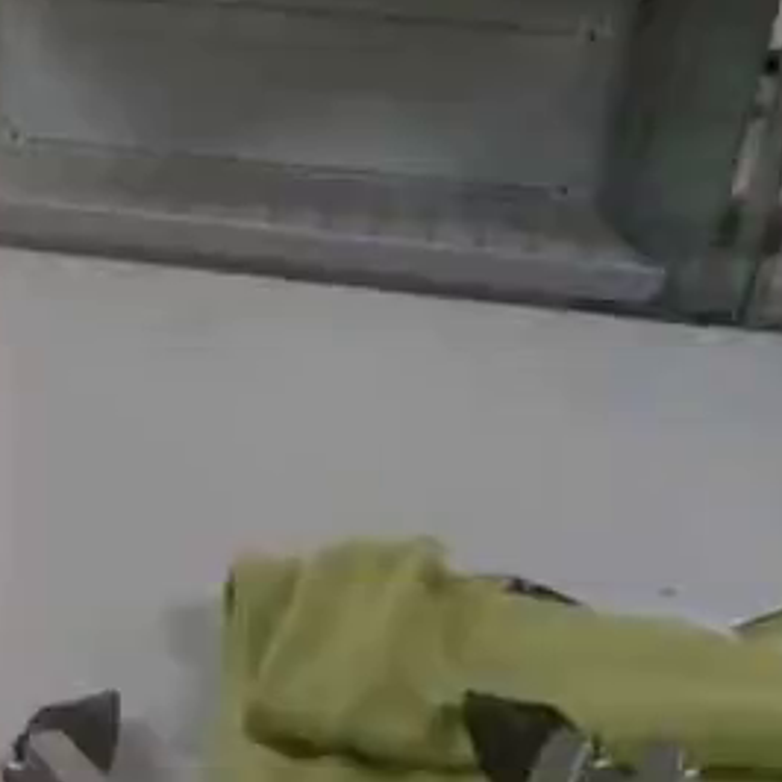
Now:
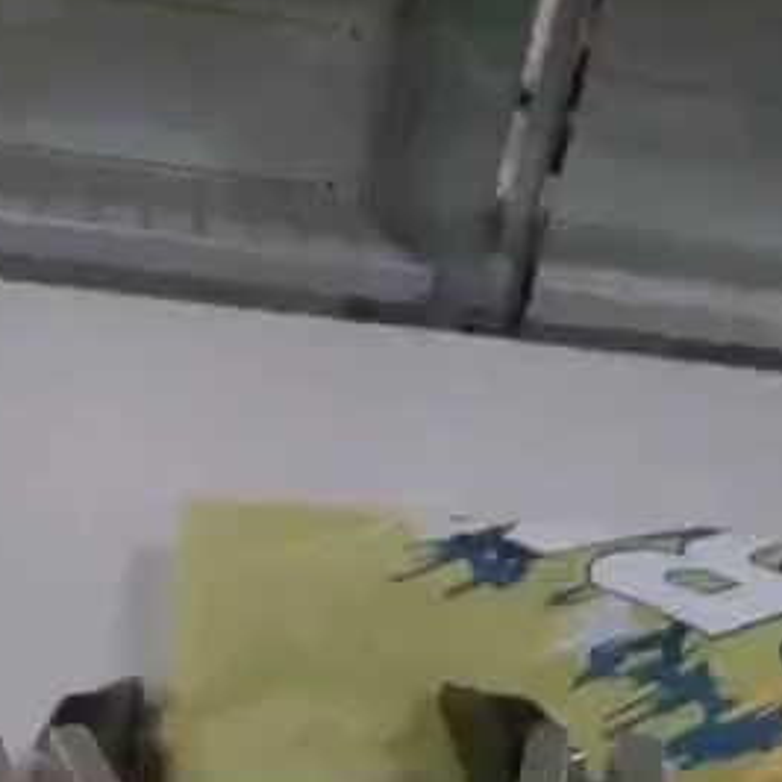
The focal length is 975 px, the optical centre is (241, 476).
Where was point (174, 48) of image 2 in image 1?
[411, 63]
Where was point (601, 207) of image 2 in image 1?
out of view
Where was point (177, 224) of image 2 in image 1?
[408, 230]
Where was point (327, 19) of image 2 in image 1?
[565, 24]
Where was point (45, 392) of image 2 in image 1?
[285, 367]
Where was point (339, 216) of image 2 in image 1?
[571, 218]
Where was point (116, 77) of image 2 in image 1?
[354, 94]
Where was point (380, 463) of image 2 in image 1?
[578, 431]
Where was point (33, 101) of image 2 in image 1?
[277, 120]
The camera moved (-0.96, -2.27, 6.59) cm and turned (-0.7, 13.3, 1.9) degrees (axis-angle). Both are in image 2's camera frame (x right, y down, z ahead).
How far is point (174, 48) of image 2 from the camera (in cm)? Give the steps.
In image 1: (411, 63)
Lens distortion: small
Corrected for the turn = (411, 63) rotated by (0.7, -13.3, -1.9) degrees = (169, 52)
Parallax in x = 169 - 174 = -5 px, too small to triangulate
Depth ≈ 125.3 cm
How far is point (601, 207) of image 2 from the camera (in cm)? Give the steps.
In image 1: out of view, so can't triangulate
Depth ≈ 137.9 cm
